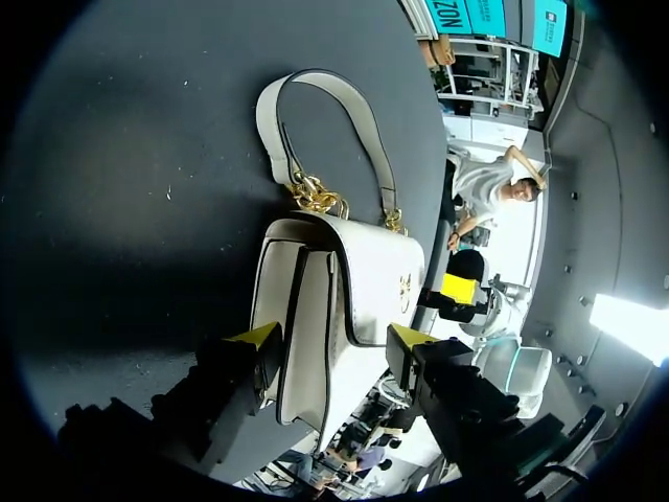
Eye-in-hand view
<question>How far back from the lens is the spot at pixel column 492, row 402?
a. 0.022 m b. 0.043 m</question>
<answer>b</answer>
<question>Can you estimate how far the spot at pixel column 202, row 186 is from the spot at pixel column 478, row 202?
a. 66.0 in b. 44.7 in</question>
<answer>a</answer>
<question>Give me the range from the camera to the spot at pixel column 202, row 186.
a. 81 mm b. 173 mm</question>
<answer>a</answer>
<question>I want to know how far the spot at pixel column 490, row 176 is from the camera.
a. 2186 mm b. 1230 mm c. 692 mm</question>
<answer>b</answer>
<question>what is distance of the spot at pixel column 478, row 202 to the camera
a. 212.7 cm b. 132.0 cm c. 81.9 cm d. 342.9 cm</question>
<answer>b</answer>
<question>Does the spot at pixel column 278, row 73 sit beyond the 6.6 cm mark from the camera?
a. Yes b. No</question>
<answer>a</answer>
